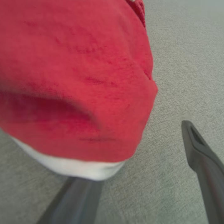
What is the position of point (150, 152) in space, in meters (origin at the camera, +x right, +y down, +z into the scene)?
(0.030, 0.033, 0.120)

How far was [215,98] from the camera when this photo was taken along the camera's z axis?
0.165 m

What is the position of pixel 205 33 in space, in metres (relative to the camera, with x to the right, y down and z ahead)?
(0.175, -0.149, 0.257)

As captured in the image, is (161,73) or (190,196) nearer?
(190,196)

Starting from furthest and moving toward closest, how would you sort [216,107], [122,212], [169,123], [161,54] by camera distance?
[161,54]
[216,107]
[169,123]
[122,212]

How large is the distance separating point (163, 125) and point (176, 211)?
0.068 m

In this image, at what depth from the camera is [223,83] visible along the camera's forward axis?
18.4cm

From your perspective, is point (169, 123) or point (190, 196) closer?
point (190, 196)

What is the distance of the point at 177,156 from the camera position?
120 mm

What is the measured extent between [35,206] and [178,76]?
17.2 cm

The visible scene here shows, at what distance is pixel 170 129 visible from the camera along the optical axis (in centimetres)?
13.2

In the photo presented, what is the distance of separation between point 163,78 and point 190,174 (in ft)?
0.332

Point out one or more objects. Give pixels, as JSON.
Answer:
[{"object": "clothing", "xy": [49, 78]}]

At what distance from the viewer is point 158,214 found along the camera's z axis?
0.101 m

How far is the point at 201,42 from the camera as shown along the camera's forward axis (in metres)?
0.235

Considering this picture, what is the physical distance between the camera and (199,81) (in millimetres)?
176

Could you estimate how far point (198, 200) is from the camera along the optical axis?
0.350ft

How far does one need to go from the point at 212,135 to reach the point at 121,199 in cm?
10.4
